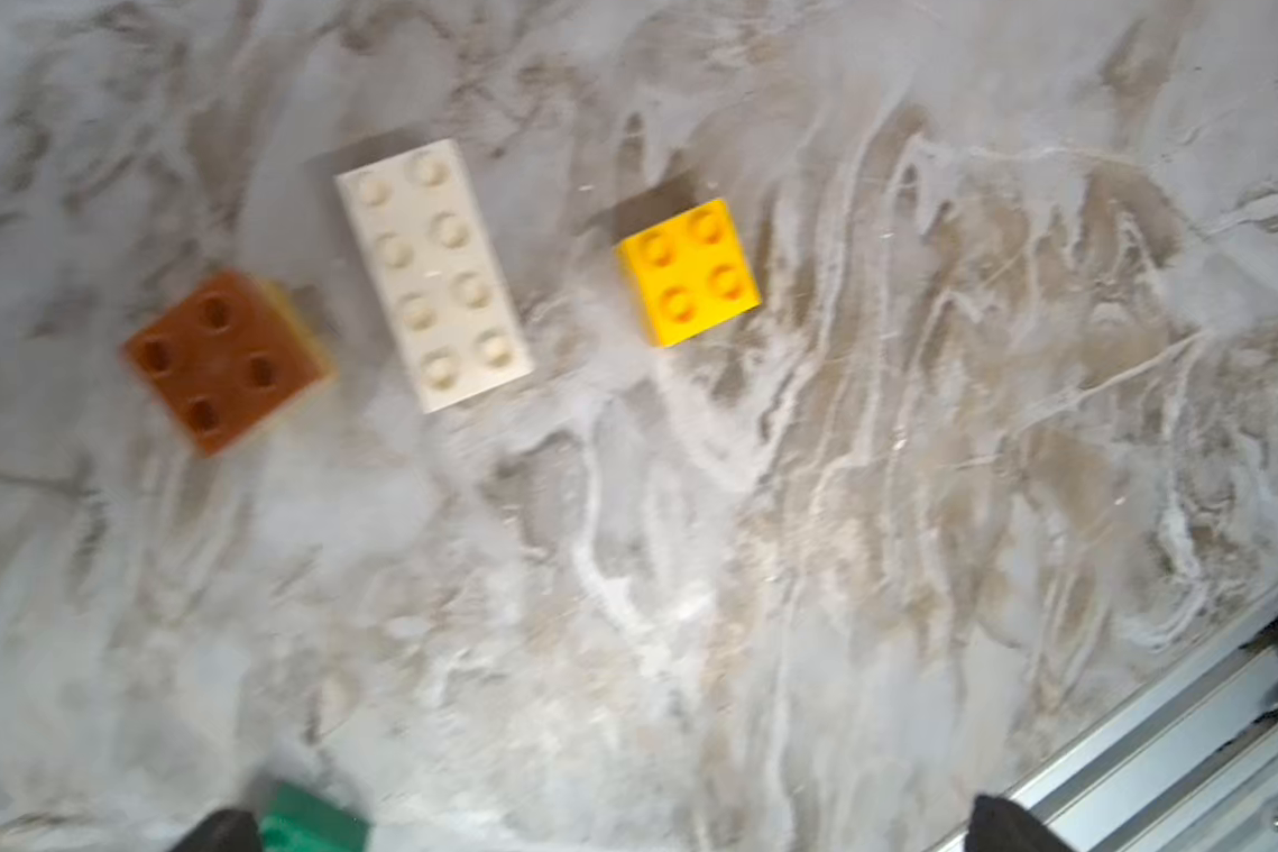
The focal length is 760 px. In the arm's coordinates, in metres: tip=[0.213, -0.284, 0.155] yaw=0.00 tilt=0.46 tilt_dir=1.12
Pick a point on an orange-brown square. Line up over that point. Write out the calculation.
Orange-brown square: pixel (227, 356)
Where the gripper would land: (516, 558)
Gap right in the picture ≈ -0.072 m
Gap up in the picture ≈ 0.059 m
Picture right, in the arm's axes = (cos(yaw), sin(yaw)) = (cos(0.00), sin(0.00)) = (1.000, 0.000)
Picture up, in the arm's axes = (-sin(yaw), cos(yaw)) = (0.000, 1.000)
Move = gap right × picture right + gap up × picture up = -0.072 × (1.000, 0.000) + 0.059 × (0.000, 1.000) = (-0.072, 0.059) m
Goal = tip + move = (0.213, -0.284) + (-0.072, 0.059) = (0.141, -0.225) m
Length of the move = √((-0.072)² + 0.059²) = 0.093 m
Lined up before moving (within 0.02 m)? 0.093 ≥ 0.02, so no
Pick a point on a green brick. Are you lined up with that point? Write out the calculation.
Green brick: pixel (309, 833)
Where the gripper would land: (516, 558)
Gap right in the picture ≈ -0.060 m
Gap up in the picture ≈ -0.067 m
Picture right, in the arm's axes = (cos(yaw), sin(yaw)) = (cos(0.00), sin(0.00)) = (1.000, 0.000)
Picture up, in the arm's axes = (-sin(yaw), cos(yaw)) = (0.000, 1.000)
Move = gap right × picture right + gap up × picture up = -0.060 × (1.000, 0.000) + (-0.067) × (0.000, 1.000) = (-0.060, -0.067) m
Goal = tip + move = (0.213, -0.284) + (-0.060, -0.067) = (0.153, -0.351) m
Length of the move = √((-0.060)² + (-0.067)²) = 0.090 m
Lined up (within 0.02 m)? 0.090 ≥ 0.02, so no
